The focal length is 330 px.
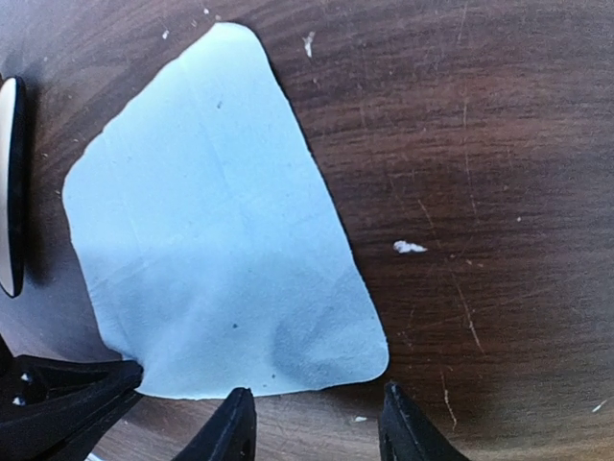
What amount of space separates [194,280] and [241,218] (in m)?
0.03

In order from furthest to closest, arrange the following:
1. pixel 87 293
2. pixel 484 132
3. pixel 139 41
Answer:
pixel 87 293 > pixel 139 41 > pixel 484 132

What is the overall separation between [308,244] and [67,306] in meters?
0.17

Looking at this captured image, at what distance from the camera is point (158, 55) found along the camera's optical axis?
0.11 m

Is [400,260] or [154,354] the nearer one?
[400,260]

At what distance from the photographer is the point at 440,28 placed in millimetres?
77

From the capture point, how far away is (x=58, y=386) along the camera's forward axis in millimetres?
116

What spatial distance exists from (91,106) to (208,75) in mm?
79

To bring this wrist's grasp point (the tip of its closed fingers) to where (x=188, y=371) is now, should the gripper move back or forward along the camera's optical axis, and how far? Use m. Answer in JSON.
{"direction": "forward", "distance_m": 0.033}

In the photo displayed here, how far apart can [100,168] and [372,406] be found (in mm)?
155

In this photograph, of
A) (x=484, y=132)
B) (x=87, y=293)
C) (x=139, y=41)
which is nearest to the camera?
(x=484, y=132)

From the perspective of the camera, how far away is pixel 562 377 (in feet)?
0.25

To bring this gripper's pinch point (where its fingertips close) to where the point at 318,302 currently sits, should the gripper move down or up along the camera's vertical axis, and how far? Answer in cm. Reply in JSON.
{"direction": "up", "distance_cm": 3.1}

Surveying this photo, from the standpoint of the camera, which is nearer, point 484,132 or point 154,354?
point 484,132

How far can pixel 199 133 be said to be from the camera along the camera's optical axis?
109mm

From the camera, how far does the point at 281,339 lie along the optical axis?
0.11 m

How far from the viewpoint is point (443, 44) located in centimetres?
7.8

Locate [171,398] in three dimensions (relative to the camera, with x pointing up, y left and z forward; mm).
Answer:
(-82, 68, 133)

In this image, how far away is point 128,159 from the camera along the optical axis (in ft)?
0.40

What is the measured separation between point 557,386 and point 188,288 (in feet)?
0.45

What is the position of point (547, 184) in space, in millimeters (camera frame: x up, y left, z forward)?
(12, -65, 74)

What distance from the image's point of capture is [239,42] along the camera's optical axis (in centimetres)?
9.9

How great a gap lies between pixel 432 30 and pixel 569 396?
12.5 cm

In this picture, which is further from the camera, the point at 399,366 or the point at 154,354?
the point at 154,354

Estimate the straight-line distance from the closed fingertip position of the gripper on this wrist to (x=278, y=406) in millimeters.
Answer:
29

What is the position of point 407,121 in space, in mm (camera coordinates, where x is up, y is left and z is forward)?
(30, -27, 85)

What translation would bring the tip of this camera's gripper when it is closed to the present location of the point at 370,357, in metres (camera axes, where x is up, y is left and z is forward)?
(0.013, -0.017, 0.005)
